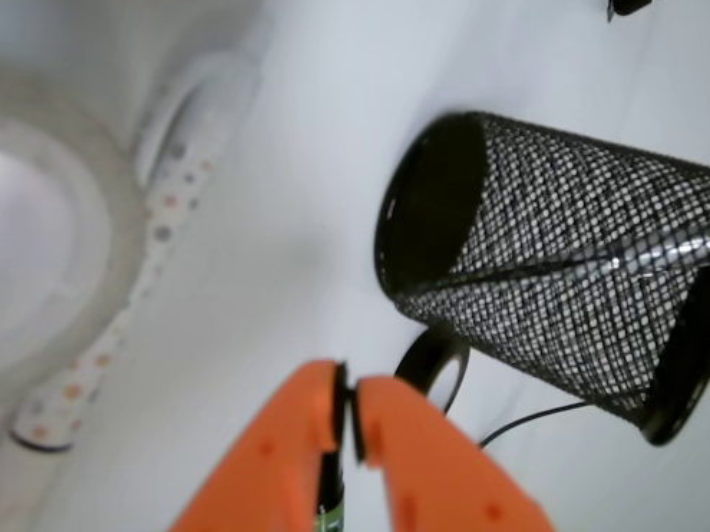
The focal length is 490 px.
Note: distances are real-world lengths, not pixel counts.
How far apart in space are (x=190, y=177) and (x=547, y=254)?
10.5cm

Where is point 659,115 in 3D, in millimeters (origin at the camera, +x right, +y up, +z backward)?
(301, 149, -459)

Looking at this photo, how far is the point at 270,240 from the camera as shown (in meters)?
0.128

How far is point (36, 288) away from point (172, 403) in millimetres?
55

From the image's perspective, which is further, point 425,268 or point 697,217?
point 425,268

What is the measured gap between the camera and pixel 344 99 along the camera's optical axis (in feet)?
0.430

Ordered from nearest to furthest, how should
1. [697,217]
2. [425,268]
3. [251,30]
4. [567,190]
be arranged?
[251,30] < [697,217] < [567,190] < [425,268]

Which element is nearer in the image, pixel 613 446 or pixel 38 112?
pixel 38 112

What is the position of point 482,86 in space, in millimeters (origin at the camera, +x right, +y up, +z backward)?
(52, 73, -195)

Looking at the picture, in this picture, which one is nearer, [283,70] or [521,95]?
[283,70]

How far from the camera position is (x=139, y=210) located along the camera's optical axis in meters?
0.078

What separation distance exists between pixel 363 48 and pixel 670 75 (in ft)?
1.456

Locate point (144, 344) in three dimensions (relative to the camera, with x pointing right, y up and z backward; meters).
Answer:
(-0.045, -0.017, -0.109)

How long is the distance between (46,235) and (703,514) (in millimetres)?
905

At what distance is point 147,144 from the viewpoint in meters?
0.089

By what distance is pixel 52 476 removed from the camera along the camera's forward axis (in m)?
0.095

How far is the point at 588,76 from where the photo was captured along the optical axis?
31.6 cm

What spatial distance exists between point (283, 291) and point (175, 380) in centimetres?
3.5

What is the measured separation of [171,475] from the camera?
0.132m

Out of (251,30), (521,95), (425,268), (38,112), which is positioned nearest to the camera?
(38,112)

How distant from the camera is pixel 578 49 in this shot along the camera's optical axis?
0.278 m

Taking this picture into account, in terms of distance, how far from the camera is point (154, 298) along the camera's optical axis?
0.349ft

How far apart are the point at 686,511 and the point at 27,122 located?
0.919 m
